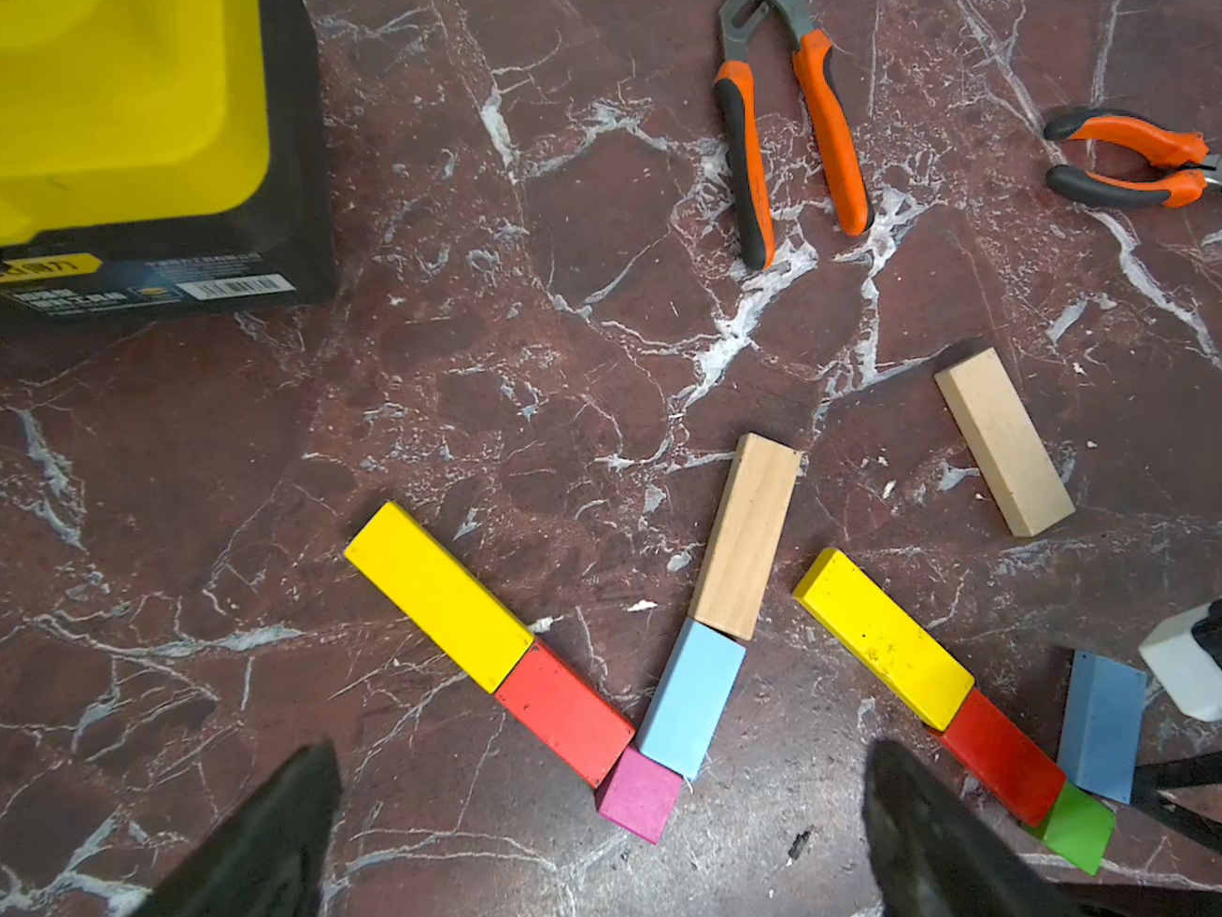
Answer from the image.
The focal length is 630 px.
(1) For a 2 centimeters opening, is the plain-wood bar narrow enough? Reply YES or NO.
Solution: NO
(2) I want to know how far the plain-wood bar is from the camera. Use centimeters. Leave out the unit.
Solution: 32.9
